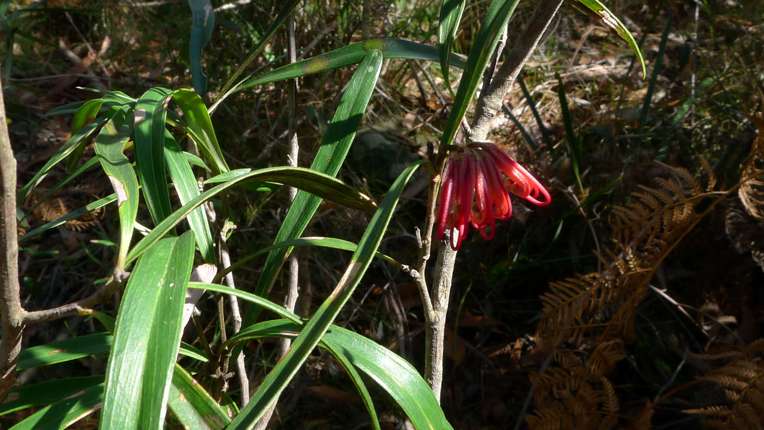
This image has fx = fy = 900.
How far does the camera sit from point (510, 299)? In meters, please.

0.863 m

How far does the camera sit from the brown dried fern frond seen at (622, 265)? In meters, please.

0.663 m

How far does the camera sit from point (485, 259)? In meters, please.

0.884 m

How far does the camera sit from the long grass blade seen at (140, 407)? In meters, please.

0.343 m

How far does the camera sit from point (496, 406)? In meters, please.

0.843 m

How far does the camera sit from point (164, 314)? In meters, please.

0.350 m

